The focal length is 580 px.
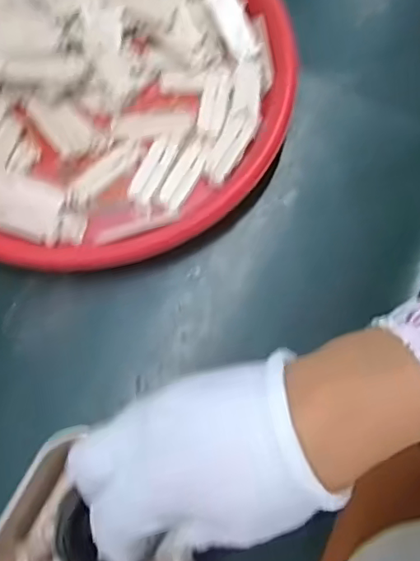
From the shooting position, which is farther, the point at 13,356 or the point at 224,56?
the point at 224,56

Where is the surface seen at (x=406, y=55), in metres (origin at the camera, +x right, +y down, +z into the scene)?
(0.159, -0.183, 0.452)

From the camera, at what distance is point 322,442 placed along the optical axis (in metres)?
0.245

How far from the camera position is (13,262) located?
37.9cm

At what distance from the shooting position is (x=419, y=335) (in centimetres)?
25.7

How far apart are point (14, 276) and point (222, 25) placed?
23.4 cm

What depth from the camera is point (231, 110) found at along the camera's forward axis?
1.349 feet

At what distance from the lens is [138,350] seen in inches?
15.21

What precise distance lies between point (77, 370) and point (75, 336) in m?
0.021

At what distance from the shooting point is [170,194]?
0.400 metres

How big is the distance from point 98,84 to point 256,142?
12.3 centimetres

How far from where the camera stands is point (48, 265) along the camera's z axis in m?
0.382

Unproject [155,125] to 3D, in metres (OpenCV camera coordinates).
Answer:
(-0.039, -0.113, 0.411)

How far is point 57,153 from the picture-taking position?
0.402 meters

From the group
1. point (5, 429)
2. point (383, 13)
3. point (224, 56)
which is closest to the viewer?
point (5, 429)

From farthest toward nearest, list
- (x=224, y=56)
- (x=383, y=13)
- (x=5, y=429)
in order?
(x=383, y=13), (x=224, y=56), (x=5, y=429)

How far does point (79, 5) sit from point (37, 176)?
0.135m

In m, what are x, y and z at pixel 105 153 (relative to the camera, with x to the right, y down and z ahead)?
(-0.074, -0.091, 0.407)

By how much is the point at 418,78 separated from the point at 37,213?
306 mm

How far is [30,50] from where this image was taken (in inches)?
15.81

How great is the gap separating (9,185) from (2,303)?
80mm

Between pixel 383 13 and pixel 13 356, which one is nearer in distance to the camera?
pixel 13 356
